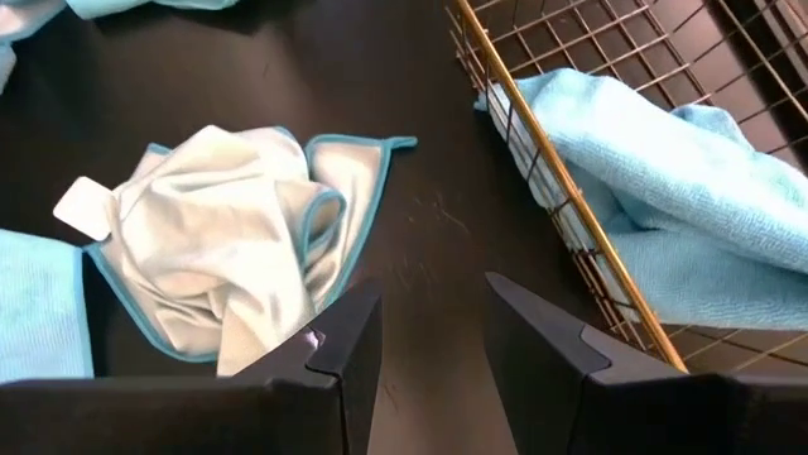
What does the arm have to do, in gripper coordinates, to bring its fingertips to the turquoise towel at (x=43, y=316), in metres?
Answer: 0.243 metres to the left; 0.092 metres down; 0.129 metres forward
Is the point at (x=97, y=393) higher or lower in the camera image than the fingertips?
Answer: lower
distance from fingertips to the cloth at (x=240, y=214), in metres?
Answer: about 0.179 metres
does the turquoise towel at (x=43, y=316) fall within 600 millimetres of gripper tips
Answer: yes
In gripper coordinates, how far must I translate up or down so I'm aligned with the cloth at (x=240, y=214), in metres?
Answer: 0.025 metres down
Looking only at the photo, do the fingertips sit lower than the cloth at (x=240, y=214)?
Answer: yes
